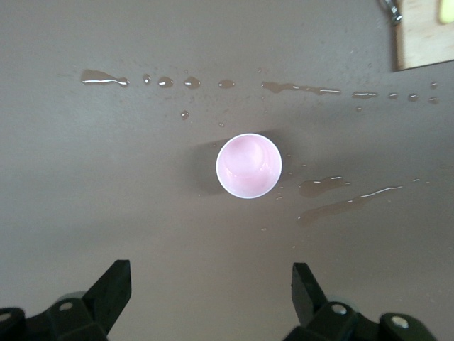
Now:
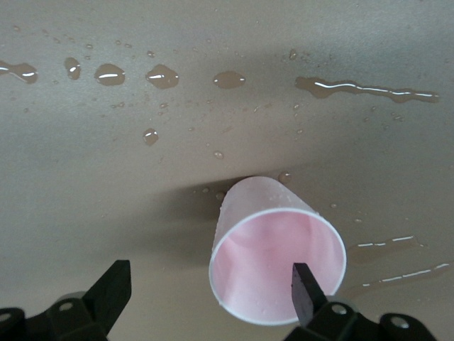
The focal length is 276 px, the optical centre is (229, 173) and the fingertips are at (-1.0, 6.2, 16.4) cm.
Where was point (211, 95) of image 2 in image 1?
[217, 92]
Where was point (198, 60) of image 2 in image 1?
[210, 74]
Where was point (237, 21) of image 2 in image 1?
[231, 54]
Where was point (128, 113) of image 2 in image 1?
[173, 102]
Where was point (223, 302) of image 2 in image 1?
[225, 187]
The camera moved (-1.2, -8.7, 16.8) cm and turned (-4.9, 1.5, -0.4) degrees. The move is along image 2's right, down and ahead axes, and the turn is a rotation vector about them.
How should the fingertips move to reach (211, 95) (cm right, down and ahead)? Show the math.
Match in image 1: (217, 92)
Lens distortion: small
With the camera's turn undone = (217, 92) rotated by (4.9, -1.5, 0.4) degrees = (210, 65)
Parallax in y = 65 - 95 = -30 px
Pixels from centre = 65 - 173 = -108 px
Depth = (focal length * move down - pixels from centre * move ahead) / parallax = (276 * (-8.7) - (-108) * 16.8) / (-30) = (-2401.2 - (-1814.4)) / (-30) = -586.8 / (-30) = 19.6 cm
Right of the camera = (x - centre x) * depth / focal length = (211 - 229) * 19.6 / 276 = -1.3 cm
Down from the camera = (y - centre y) * depth / focal length = (95 - 173) * 19.6 / 276 = -5.5 cm
Offset = (right, down, depth) - fingertips = (-1.3, -5.5, 19.6) - (-1.0, 6.2, 16.4) = (-0.3, -11.7, 3.2) cm
Between the fingers? no
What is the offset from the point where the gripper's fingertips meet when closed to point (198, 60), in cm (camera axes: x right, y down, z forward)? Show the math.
Match in image 1: (210, 74)
Lens distortion: small
With the camera's turn undone = (210, 74) rotated by (4.9, -1.5, 0.4) degrees = (203, 46)
Parallax in y = 46 - 60 = -14 px
Pixels from centre = 46 - 173 = -127 px
Depth = (focal length * move down - pixels from centre * move ahead) / parallax = (276 * (-8.7) - (-127) * 16.8) / (-14) = (-2401.2 - (-2133.6)) / (-14) = -267.6 / (-14) = 19.1 cm
Right of the camera = (x - centre x) * depth / focal length = (198 - 229) * 19.1 / 276 = -2.1 cm
Down from the camera = (y - centre y) * depth / focal length = (60 - 173) * 19.1 / 276 = -7.8 cm
Offset = (right, down, depth) - fingertips = (-2.1, -7.8, 19.1) - (-1.0, 6.2, 16.4) = (-1.1, -14.0, 2.7) cm
Between the fingers? no
